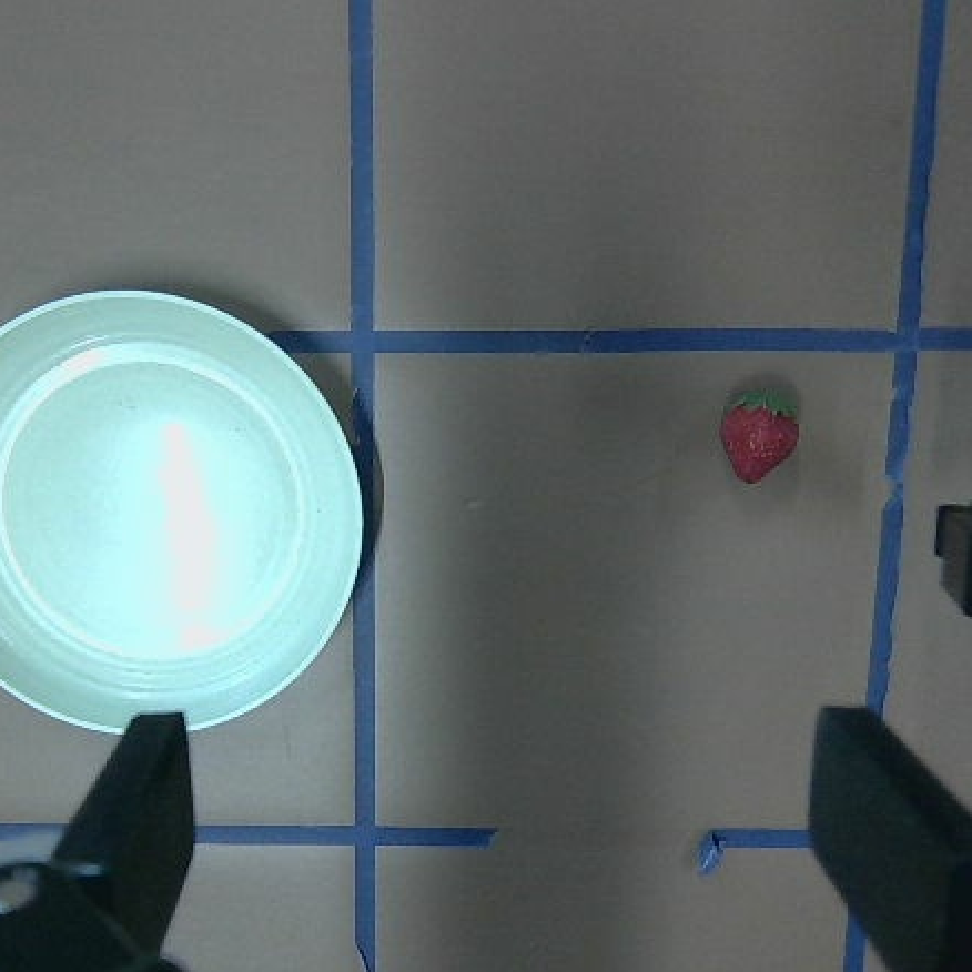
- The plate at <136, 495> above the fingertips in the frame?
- Yes.
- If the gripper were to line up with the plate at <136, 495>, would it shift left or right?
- With respect to the fingers, the plate at <136, 495> is located on the left.
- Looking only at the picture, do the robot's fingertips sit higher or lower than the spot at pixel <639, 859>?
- In the picture, the robot's fingertips appear higher than the spot at pixel <639, 859>.
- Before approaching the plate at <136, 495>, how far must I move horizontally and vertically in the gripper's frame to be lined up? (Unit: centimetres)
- The alignment correction needed for the plate at <136, 495> in the gripper frame is 14.8 cm left and 2.8 cm down.
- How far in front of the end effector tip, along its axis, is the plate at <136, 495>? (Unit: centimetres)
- In the pointing direction, the distance still to close between the jaws and the plate at <136, 495> is 30.7 cm.
